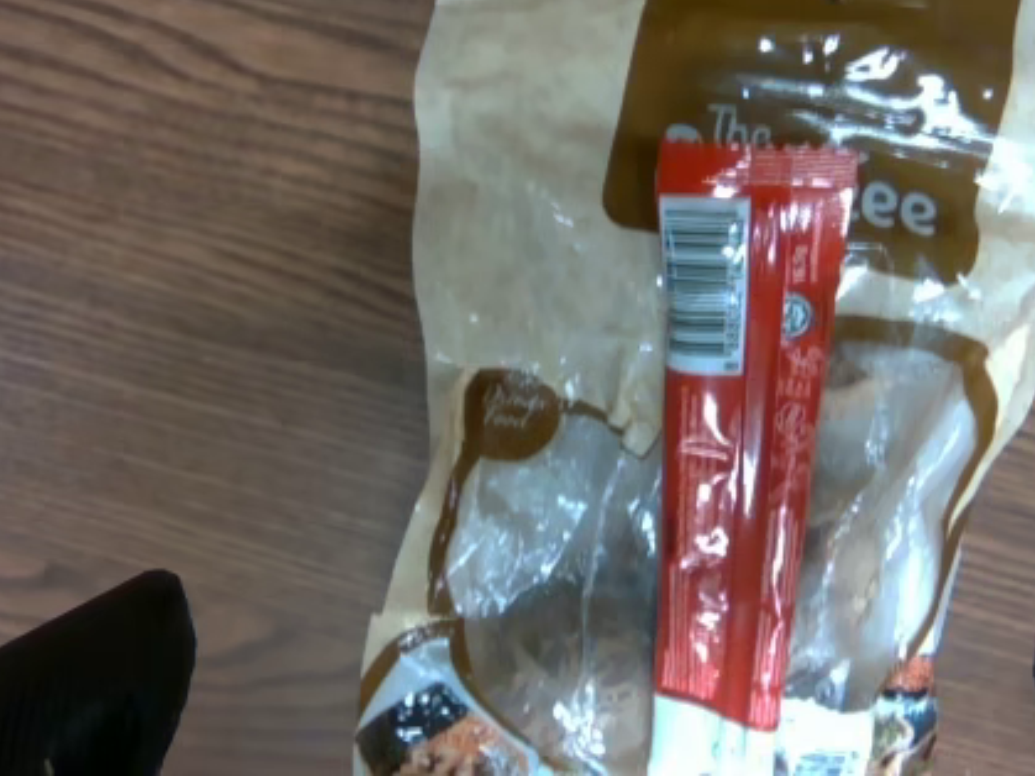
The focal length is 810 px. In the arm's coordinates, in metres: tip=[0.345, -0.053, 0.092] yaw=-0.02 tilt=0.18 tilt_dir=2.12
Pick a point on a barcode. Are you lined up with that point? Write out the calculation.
Barcode: at (705, 223)
Where the gripper would land: (631, 395)
Error right in the picture ≈ 0.013 m
Error up in the picture ≈ 0.037 m
Picture right, in the arm's axes = (cos(yaw), sin(yaw)) = (cos(-0.02), sin(-0.02)) = (1.000, -0.020)
Picture up, in the arm's axes = (-sin(yaw), cos(yaw)) = (0.020, 1.000)
Move = error right × picture right + error up × picture up = 0.013 × (1.000, -0.020) + 0.037 × (0.020, 1.000) = (0.014, 0.037) m
New position = tip + move = (0.345, -0.053) + (0.014, 0.037) = (0.359, -0.016) m
Distance to move = √(0.014² + 0.037²) = 0.040 m
Lined up (within 0.02 m)? 0.040 ≥ 0.02, so no
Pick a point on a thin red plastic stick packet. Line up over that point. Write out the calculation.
Thin red plastic stick packet: at (754, 203)
Where the gripper would land: (631, 395)
Error right in the picture ≈ 0.021 m
Error up in the picture ≈ 0.040 m
Picture right, in the arm's axes = (cos(yaw), sin(yaw)) = (cos(-0.02), sin(-0.02)) = (1.000, -0.020)
Picture up, in the arm's axes = (-sin(yaw), cos(yaw)) = (0.020, 1.000)
Move = error right × picture right + error up × picture up = 0.021 × (1.000, -0.020) + 0.040 × (0.020, 1.000) = (0.022, 0.040) m
New position = tip + move = (0.345, -0.053) + (0.022, 0.040) = (0.367, -0.013) m
Distance to move = √(0.022² + 0.040²) = 0.046 m
Already lined up (within 0.02 m)? 0.046 ≥ 0.02, so no
